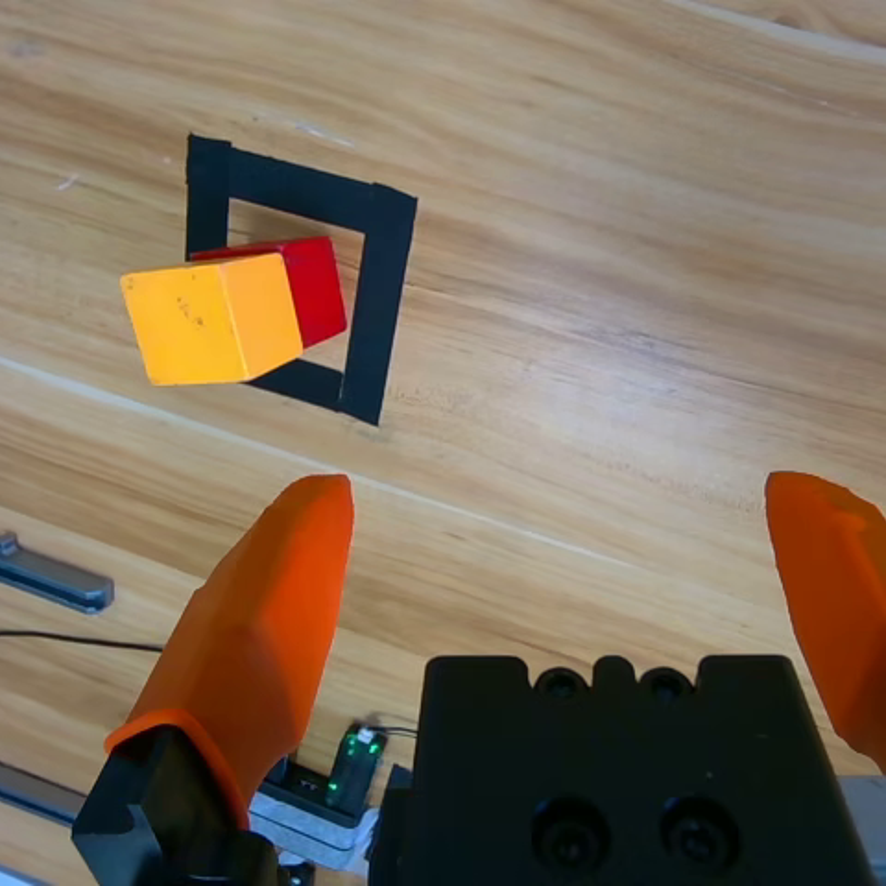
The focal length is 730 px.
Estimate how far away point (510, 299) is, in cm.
29.6
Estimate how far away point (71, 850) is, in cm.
51.1
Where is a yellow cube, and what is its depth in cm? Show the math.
Location: (213, 322)
Edges: (138, 335), (294, 308)
Size in pixels = √((294 - 138)² + (335 - 308)²) = 158 px
Actual size ≈ 5.3 cm
Distance from the camera = focal length × actual size / size in pixels = 730 × 5.3 / 158 = 24.5 cm
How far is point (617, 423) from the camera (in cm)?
30.7
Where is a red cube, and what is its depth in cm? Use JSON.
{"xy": [312, 268], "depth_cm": 28.6}
